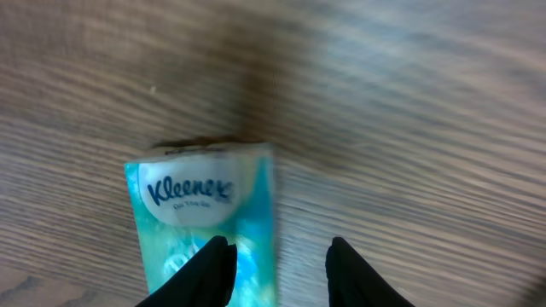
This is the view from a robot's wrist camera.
### If the end effector wanted to touch the tissue pack located at (200, 214), how should it shift along each of its own axes?
2.6 centimeters left; 0.7 centimeters up; 1.1 centimeters forward

